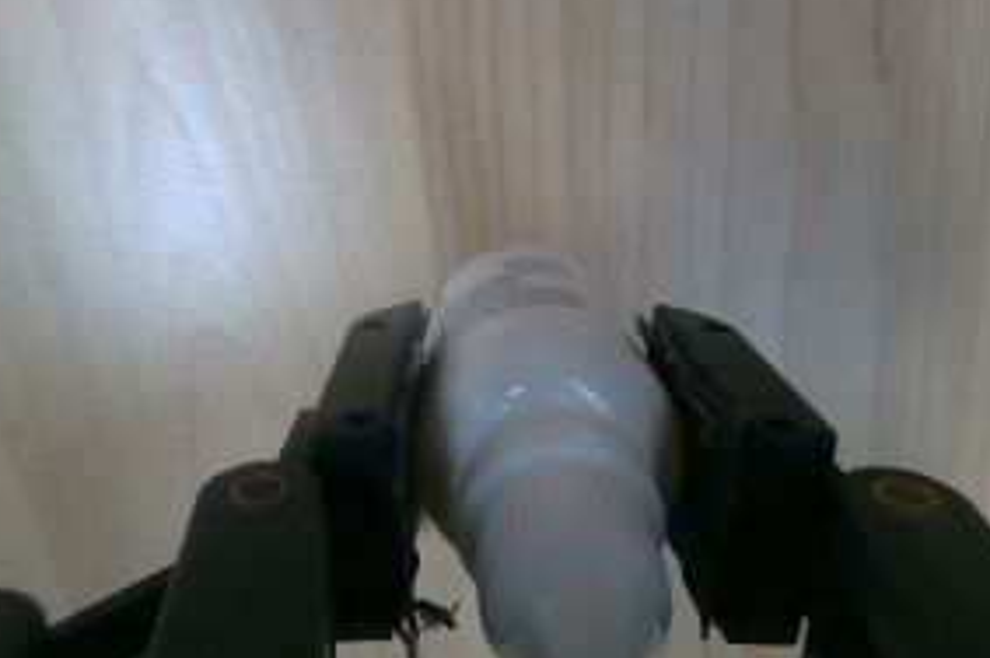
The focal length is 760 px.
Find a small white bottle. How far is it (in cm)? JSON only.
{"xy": [550, 449], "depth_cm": 7.3}
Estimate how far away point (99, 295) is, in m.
0.14
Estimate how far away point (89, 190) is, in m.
0.14
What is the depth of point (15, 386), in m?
0.15
